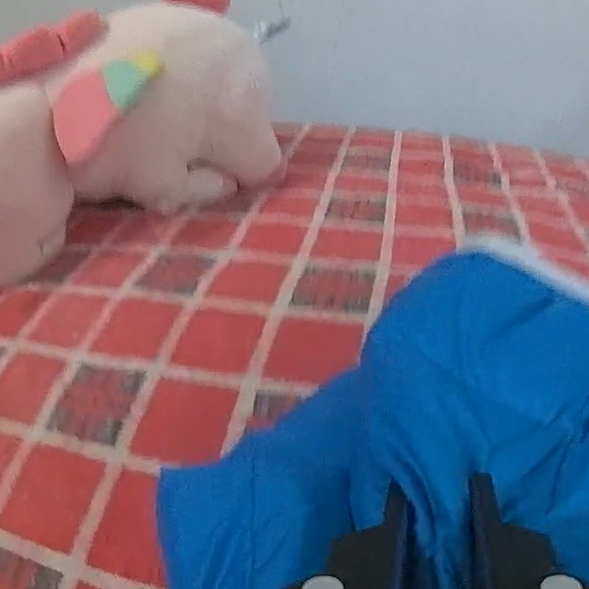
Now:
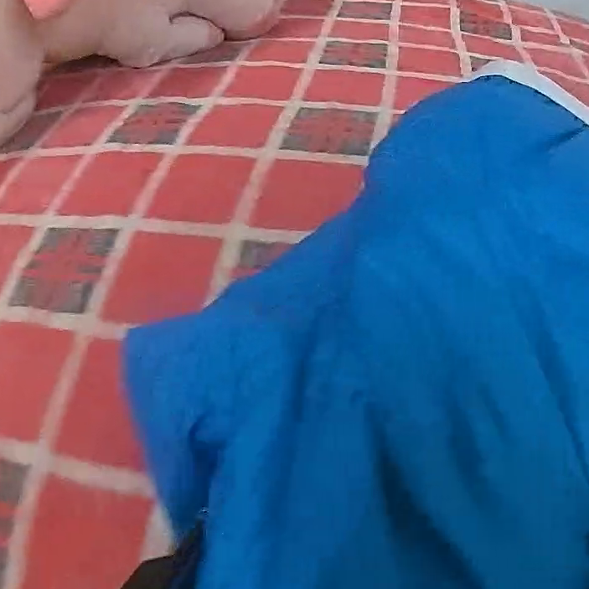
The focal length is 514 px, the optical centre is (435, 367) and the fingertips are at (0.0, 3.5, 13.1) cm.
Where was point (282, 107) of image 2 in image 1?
[291, 265]
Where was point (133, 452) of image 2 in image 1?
[158, 572]
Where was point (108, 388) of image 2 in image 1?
[136, 515]
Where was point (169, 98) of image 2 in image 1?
[188, 248]
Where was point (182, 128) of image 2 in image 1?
[201, 280]
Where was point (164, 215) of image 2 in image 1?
[186, 362]
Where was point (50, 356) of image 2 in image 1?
[83, 481]
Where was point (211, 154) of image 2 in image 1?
[227, 307]
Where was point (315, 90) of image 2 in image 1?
[320, 246]
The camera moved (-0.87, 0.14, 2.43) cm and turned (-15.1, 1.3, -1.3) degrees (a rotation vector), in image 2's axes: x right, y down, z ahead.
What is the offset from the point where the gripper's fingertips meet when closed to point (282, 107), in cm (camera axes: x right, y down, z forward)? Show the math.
In image 1: (291, 265)
Lens distortion: too large to triangulate
Estimated depth ≈ 23.8 cm
Right of the camera ≈ -8.1 cm
Down from the camera ≈ -13.7 cm
Offset = (right, down, depth) − fingertips = (-8.1, -13.7, 23.8) − (0.0, 3.5, 13.1) = (-8.1, -17.2, 10.7) cm
Between the fingers? no
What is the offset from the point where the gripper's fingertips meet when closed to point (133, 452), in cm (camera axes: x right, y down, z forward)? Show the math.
In image 1: (158, 572)
Lens distortion: too large to triangulate
Estimated depth ≈ 13.6 cm
Right of the camera ≈ -9.3 cm
Down from the camera ≈ 2.6 cm
Offset = (right, down, depth) − fingertips = (-9.3, 2.6, 13.6) − (0.0, 3.5, 13.1) = (-9.3, -0.9, 0.5) cm
Between the fingers? no
